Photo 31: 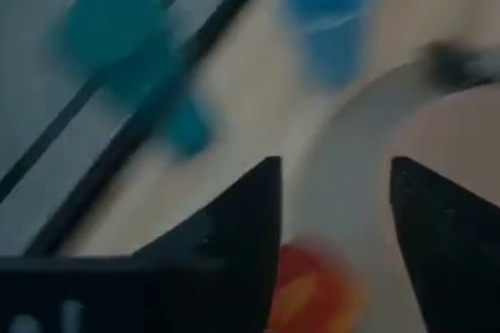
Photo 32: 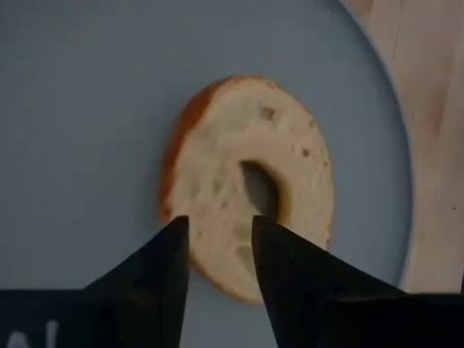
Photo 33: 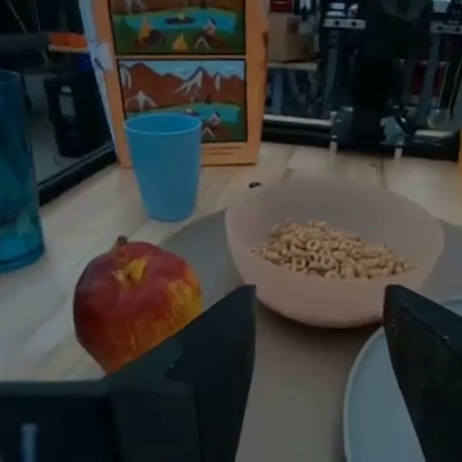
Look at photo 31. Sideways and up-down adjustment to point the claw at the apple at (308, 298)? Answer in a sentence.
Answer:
Lining the jaws up with the apple at (308, 298) requires a translation of 0.008 m left and 0.139 m down.
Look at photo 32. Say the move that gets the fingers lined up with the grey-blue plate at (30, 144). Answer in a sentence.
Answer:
The planar move that aligns the end effector with the grey-blue plate at (30, 144) is 0.081 m left and 0.023 m up.
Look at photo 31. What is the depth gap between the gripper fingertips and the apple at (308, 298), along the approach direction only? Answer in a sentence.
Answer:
Only counting the approach direction, the apple at (308, 298) is forward of the fingertip plane by 0.103 m.
